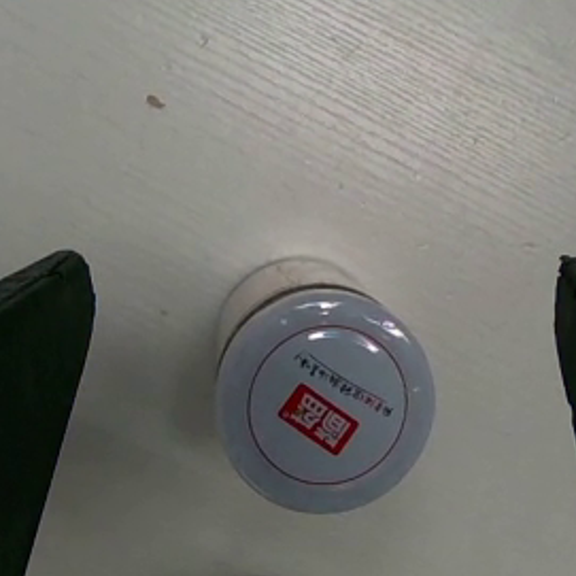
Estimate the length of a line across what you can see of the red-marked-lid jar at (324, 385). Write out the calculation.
True span ≈ 5.9 cm
Opposite edges: (217, 385), (432, 385)
Span in pixels = 432 − 217 = 215 px
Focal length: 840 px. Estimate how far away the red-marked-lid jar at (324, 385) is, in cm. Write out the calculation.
Depth = focal length × true span ÷ span in pixels = 840 × 5.9 ÷ 215 = 23.1 cm
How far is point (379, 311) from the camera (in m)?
0.233
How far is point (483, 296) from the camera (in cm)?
33.5
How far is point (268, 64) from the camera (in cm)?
32.1
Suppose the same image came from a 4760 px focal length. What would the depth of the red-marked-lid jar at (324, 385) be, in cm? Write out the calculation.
Depth = focal length × true span ÷ span in pixels = 4760 × 5.9 ÷ 215 = 130.6 cm
